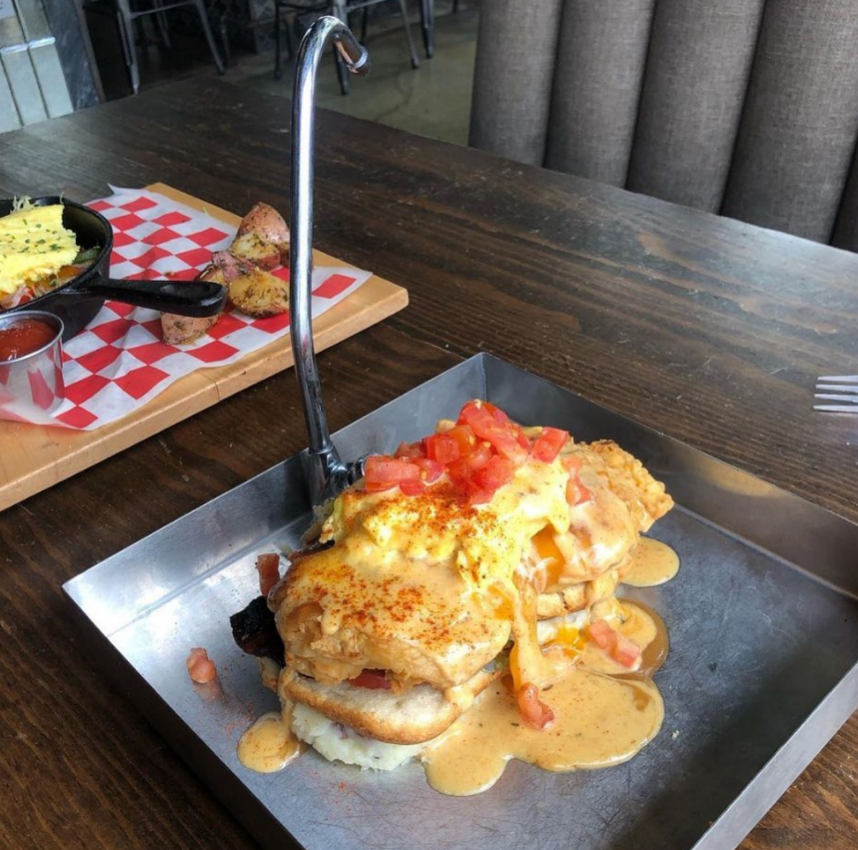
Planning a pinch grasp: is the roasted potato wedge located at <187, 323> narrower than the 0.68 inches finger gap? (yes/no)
no

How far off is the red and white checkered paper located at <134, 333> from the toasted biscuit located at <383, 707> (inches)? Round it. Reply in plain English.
approx 16 inches

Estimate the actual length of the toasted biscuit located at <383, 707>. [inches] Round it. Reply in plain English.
Around 3 inches, longest side.

